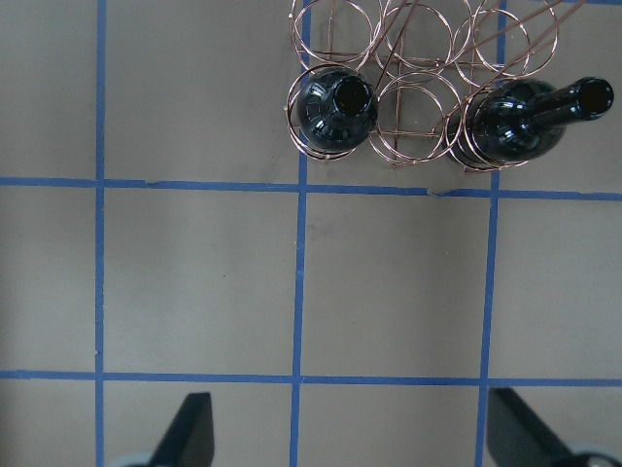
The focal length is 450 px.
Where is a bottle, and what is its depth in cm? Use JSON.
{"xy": [337, 102], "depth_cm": 29.3}
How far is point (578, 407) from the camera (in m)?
0.575
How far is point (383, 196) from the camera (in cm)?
55.0
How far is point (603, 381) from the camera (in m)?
0.574
